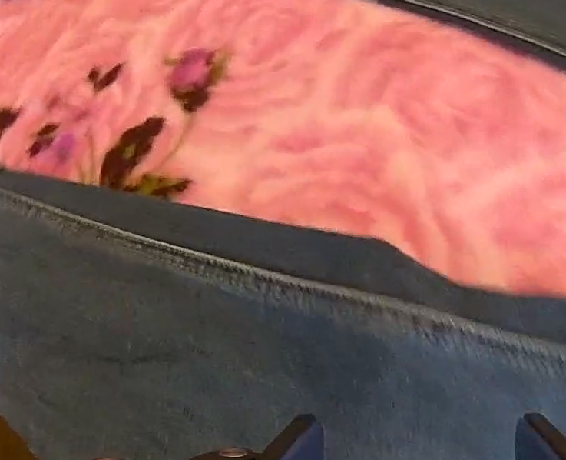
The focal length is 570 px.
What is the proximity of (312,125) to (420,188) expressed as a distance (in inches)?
2.36

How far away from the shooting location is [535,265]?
198mm

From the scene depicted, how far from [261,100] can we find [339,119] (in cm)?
4.3

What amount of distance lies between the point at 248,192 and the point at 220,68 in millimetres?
84

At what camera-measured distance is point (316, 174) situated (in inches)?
9.56

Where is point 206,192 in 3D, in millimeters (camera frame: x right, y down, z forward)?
(-35, -17, 262)

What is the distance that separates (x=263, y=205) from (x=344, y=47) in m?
0.089

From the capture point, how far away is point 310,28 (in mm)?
283

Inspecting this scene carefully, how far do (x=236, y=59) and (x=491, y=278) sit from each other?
17.5 cm

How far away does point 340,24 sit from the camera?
28.0cm

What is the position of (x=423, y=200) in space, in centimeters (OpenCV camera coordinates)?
(5.5, -1.2, 22.2)

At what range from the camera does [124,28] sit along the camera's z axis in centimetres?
34.6

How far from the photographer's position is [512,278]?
7.83 inches

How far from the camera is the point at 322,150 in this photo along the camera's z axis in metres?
0.247

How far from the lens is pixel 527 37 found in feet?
0.792

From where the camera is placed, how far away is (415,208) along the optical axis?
222 mm

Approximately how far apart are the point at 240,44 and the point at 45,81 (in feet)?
0.477

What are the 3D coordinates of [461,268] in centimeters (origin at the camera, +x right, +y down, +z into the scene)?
(6.6, 1.4, 20.6)
